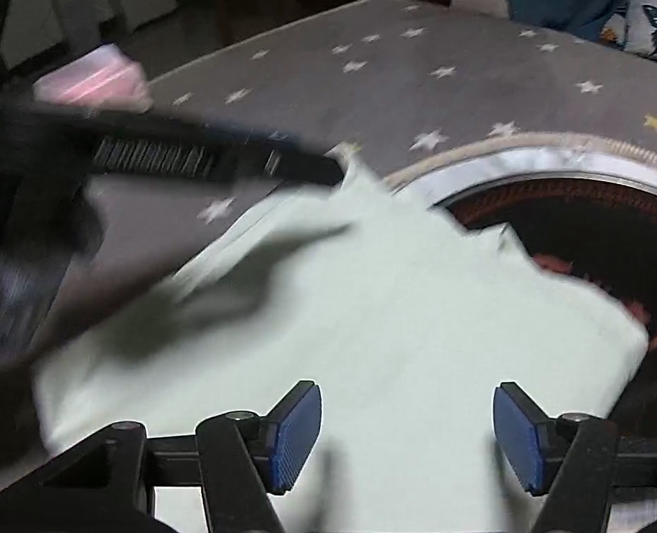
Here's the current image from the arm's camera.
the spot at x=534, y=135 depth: 36 centimeters
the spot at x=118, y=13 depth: 408 centimeters
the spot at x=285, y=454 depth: 10 centimeters
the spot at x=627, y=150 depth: 33 centimeters
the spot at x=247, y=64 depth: 60 centimeters
